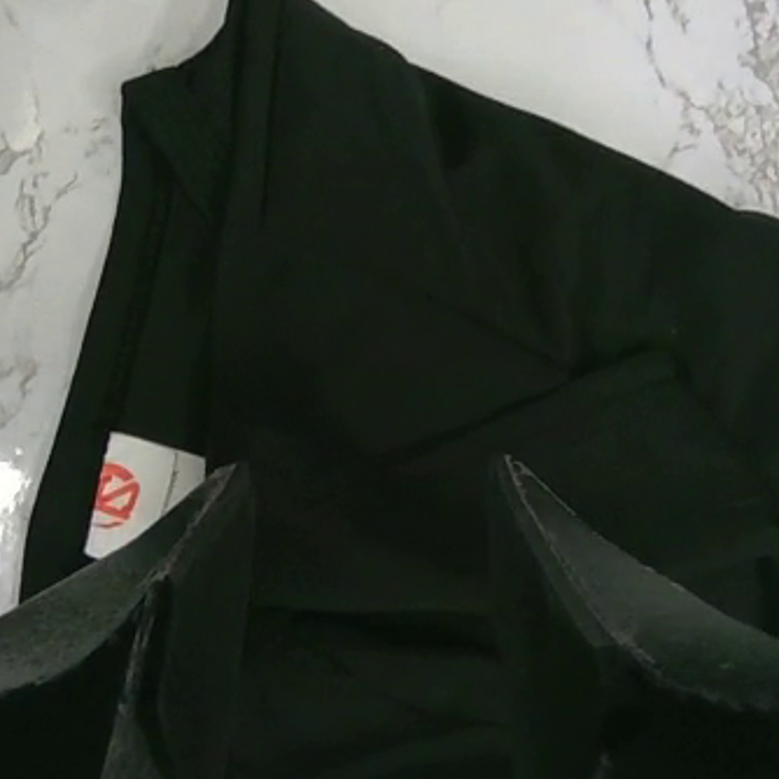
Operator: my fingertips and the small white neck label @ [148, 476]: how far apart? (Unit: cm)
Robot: Roughly 9.1 centimeters.
